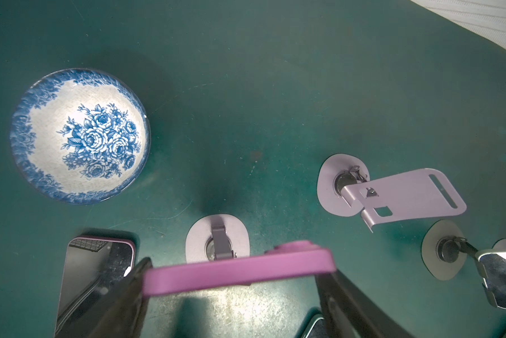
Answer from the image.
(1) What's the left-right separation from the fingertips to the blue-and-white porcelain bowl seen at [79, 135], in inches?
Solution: It comes to 6.8in left.
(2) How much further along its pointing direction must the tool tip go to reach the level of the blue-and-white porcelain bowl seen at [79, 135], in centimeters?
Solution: Approx. 14.0cm.
